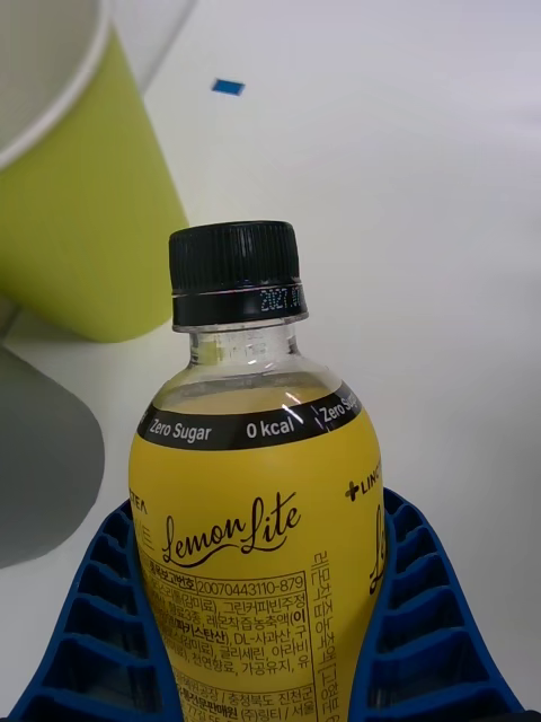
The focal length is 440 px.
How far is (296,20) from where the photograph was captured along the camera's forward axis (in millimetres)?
510

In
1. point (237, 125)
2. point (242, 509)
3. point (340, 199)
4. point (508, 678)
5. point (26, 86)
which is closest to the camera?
point (242, 509)

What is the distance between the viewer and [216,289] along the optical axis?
0.097 metres

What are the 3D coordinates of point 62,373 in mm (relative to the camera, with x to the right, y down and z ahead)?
(-196, 10, 418)

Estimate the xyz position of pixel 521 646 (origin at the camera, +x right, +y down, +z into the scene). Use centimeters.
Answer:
(16.2, 18.3, 28.3)

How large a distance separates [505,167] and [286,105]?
231mm

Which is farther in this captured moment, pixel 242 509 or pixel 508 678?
pixel 508 678

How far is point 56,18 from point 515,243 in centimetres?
38.2

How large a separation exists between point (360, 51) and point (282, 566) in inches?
21.81

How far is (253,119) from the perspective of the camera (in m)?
0.474

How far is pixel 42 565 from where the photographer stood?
36.4 centimetres

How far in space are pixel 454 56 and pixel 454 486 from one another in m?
0.433

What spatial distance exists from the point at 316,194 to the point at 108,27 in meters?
0.249

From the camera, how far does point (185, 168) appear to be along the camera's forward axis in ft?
1.539

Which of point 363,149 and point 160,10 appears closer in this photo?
point 363,149

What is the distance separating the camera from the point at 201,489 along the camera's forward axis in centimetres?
9.0

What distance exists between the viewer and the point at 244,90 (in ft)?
1.605

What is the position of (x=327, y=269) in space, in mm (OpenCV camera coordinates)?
(53, -86, 404)

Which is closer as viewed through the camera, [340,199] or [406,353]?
[406,353]

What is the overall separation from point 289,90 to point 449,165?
0.638ft

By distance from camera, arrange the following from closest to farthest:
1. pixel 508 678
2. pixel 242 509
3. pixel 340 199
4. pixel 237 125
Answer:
pixel 242 509 < pixel 508 678 < pixel 340 199 < pixel 237 125

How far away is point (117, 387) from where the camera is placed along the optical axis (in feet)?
1.324

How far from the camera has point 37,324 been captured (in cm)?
44.2
